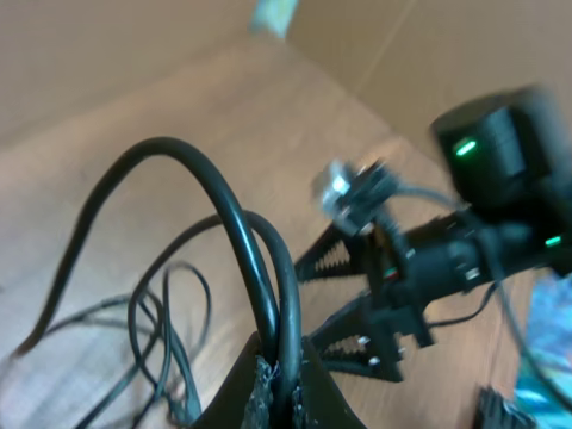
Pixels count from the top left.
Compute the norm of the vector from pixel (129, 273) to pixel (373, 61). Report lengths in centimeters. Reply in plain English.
The distance of pixel (129, 273) from pixel (373, 61) is about 64.4cm.
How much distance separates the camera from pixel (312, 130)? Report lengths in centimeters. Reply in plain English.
As far as I can tell, pixel (312, 130) is 76.7cm from the camera.
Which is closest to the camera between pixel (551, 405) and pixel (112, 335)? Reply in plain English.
From the camera's viewpoint, the closer of pixel (551, 405) and pixel (112, 335) is pixel (112, 335).
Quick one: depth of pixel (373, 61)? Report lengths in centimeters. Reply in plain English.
The scene depth at pixel (373, 61) is 81.7cm.
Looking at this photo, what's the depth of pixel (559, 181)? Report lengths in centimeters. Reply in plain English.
From where the picture was taken, pixel (559, 181) is about 23.2cm away.
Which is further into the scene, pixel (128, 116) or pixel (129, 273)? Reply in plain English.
When pixel (128, 116) and pixel (129, 273) are compared by camera distance, the farther is pixel (128, 116).
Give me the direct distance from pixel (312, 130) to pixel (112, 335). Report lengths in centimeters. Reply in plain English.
The distance of pixel (312, 130) from pixel (112, 335) is about 51.3cm.
